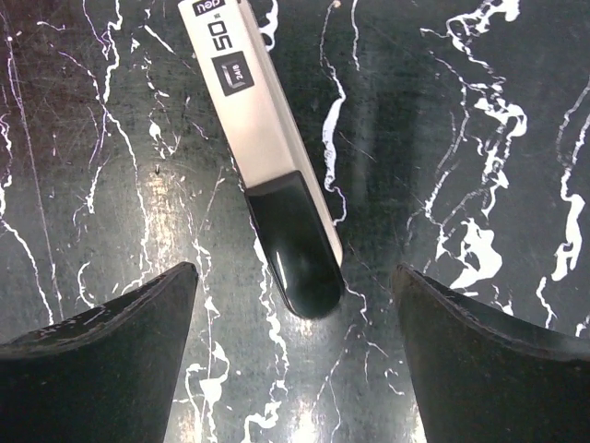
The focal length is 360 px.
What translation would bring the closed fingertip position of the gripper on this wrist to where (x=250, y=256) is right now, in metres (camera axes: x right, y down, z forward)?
(-0.026, -0.002, 0.061)

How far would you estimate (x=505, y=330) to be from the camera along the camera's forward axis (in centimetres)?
7.9

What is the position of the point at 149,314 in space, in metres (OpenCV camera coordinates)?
(-0.043, 0.025, 0.103)

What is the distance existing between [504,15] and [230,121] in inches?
5.76

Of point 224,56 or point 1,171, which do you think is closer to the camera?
point 224,56

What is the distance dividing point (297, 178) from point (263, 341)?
0.12 m

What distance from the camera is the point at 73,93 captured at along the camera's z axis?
184 millimetres

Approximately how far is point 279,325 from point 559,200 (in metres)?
0.18

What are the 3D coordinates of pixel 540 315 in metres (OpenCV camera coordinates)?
(0.152, 0.056, 0.224)

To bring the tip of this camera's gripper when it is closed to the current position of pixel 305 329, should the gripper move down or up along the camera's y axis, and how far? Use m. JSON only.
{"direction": "down", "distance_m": 0.046}

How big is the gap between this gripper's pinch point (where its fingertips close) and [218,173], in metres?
0.08

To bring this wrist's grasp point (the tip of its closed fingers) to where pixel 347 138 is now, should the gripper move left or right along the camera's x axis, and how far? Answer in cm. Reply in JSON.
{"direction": "right", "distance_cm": 2.8}

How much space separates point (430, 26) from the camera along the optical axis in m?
0.18

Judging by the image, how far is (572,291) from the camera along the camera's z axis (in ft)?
0.72

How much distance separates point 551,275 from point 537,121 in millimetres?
93

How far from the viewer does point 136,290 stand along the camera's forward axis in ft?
0.36

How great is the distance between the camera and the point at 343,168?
0.645 feet

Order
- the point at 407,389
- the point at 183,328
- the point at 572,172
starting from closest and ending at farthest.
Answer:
the point at 183,328
the point at 572,172
the point at 407,389

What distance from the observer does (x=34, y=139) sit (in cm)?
19.0

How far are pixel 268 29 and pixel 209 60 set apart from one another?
0.162 feet

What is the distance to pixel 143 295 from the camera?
4.14 inches

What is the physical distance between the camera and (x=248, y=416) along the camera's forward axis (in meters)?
0.24

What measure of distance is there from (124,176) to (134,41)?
6.8 cm

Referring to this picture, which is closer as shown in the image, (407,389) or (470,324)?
(470,324)

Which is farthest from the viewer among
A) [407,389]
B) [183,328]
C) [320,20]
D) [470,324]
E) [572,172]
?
[407,389]

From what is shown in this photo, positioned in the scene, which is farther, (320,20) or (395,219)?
(395,219)

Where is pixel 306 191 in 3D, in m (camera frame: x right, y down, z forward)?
(0.003, -0.014, 0.147)
